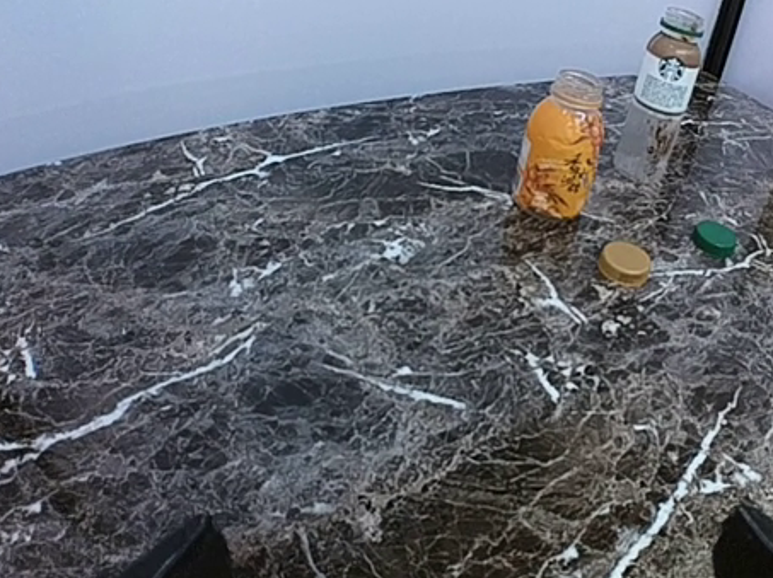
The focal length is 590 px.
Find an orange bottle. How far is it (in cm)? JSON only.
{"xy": [565, 132], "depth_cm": 42.8}
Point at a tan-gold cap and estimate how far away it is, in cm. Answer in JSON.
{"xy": [625, 263], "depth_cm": 42.6}
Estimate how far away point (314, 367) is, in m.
0.325
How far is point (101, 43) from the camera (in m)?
0.455
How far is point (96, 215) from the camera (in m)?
0.403
